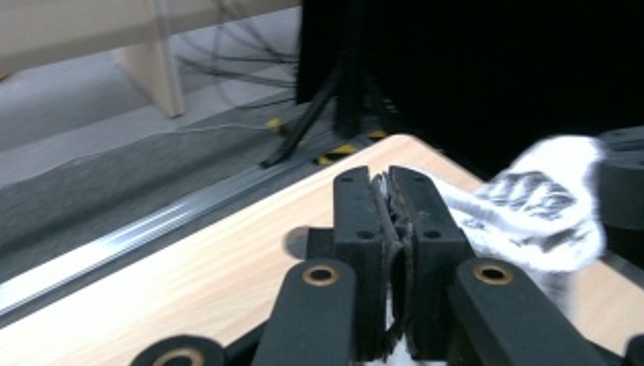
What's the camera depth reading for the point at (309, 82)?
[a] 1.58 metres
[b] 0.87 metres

a

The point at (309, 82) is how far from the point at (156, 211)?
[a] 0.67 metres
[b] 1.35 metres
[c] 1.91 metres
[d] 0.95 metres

a

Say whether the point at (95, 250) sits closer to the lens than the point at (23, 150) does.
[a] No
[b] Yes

b

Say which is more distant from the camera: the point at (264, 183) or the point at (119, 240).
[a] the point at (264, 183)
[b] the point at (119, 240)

a

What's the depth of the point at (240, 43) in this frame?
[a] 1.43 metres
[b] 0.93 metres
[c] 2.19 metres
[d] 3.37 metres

c

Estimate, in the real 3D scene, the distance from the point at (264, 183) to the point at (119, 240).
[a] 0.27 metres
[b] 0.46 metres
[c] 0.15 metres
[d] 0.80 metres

b

